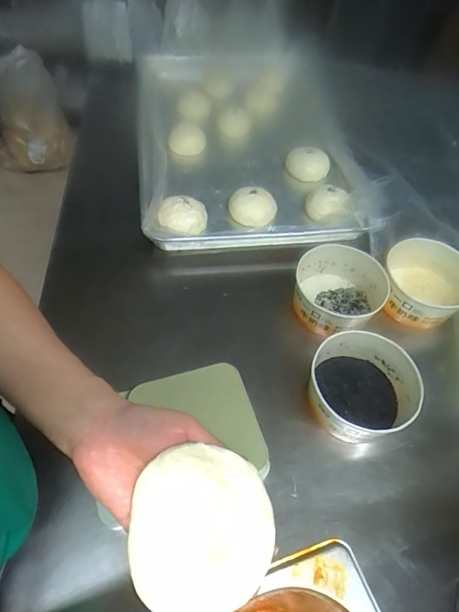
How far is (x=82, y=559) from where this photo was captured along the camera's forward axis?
41.3 centimetres

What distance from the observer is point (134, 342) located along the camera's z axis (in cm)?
59.9

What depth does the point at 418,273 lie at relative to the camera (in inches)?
25.13

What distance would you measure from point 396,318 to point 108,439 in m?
0.467

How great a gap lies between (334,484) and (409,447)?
0.348 feet

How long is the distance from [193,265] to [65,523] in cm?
40.4

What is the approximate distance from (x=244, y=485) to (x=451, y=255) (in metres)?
0.502

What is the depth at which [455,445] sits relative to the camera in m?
0.505

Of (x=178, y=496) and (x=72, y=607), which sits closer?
(x=178, y=496)

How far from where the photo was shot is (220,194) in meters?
0.743

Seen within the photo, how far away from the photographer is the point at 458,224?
715 millimetres

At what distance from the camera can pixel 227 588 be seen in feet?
0.904

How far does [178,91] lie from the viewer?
0.920 metres

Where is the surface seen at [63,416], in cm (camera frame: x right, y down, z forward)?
(-12.4, 8.3, 30.1)

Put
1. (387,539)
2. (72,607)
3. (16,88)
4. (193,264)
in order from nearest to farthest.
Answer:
1. (72,607)
2. (387,539)
3. (193,264)
4. (16,88)

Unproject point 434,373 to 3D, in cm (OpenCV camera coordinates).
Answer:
(29.5, 9.7, 57.7)

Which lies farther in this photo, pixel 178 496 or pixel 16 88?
pixel 16 88

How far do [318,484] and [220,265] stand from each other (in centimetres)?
36.7

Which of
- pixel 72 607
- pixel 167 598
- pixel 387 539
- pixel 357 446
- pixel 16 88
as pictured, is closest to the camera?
pixel 167 598

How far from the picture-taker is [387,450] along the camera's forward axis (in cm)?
48.7

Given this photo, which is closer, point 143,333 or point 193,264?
point 143,333

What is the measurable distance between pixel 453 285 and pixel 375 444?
0.290m

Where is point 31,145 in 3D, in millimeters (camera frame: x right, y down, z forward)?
(-951, -772, 1931)
